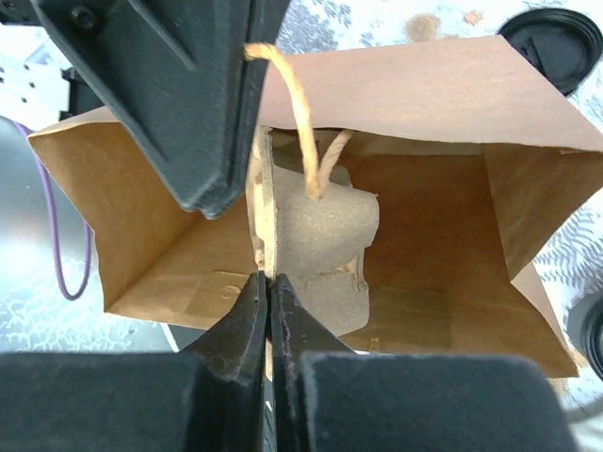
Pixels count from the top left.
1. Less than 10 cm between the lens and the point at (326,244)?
No.
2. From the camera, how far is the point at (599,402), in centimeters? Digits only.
41.1
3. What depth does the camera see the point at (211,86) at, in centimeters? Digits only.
9.7
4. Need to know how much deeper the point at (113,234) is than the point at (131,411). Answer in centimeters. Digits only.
20.0
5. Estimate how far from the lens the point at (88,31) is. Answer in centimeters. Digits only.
11.3
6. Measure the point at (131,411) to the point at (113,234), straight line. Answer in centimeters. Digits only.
22.3
